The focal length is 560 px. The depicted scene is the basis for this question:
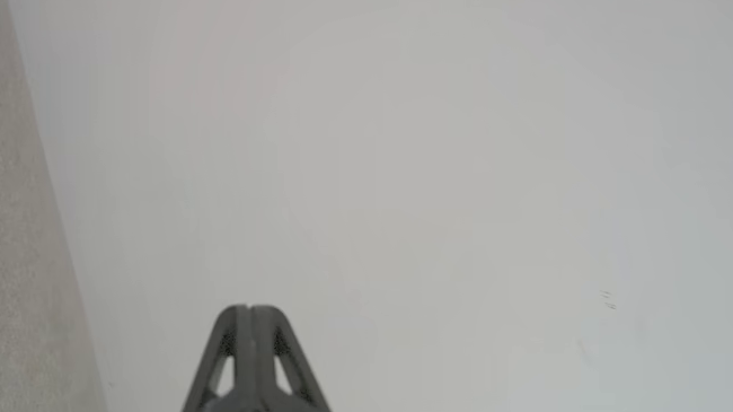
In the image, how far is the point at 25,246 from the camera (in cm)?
30.7

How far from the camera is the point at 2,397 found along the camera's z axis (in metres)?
0.27

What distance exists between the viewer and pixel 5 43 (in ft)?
1.02

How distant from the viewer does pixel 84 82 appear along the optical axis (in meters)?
0.51
